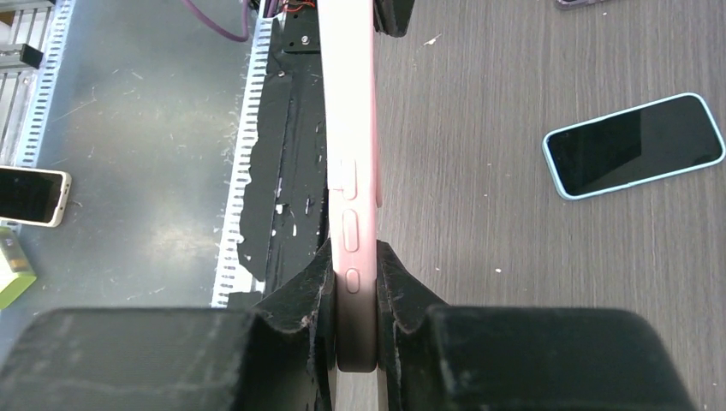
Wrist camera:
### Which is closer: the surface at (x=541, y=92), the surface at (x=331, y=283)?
The surface at (x=331, y=283).

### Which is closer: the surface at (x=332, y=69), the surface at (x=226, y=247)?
The surface at (x=332, y=69).

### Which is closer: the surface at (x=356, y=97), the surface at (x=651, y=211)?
The surface at (x=356, y=97).

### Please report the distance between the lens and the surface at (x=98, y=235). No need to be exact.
Approx. 505 mm.

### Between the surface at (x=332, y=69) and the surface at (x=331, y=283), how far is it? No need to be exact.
Approx. 54 mm.

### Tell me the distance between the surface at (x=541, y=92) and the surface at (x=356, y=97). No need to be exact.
Approx. 385 mm.

